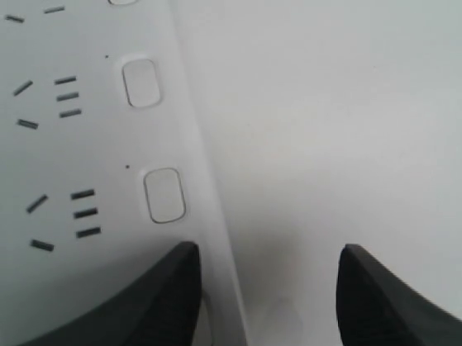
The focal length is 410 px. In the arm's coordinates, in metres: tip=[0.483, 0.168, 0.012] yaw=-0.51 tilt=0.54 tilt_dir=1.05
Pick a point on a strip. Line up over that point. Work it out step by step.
Strip: pixel (43, 198)
Where the gripper would land: (265, 285)
Offset right in the picture ≈ -0.069 m
Offset up in the picture ≈ 0.028 m
Picture right, in the arm's axes = (cos(yaw), sin(yaw)) = (cos(-0.51), sin(-0.51)) = (0.873, -0.488)
Picture up, in the arm's axes = (-sin(yaw), cos(yaw)) = (0.488, 0.873)
Move = offset right * picture right + offset up * picture up = -0.069 * (0.873, -0.488) + 0.028 * (0.488, 0.873) = (-0.047, 0.058) m
Target = tip + move = (0.483, 0.168) + (-0.047, 0.058) = (0.436, 0.226) m
Distance to move = sqrt((-0.047)^2 + 0.058^2) = 0.075 m
Lined up before the move (within 0.02 m)? 0.075 >= 0.02, so no
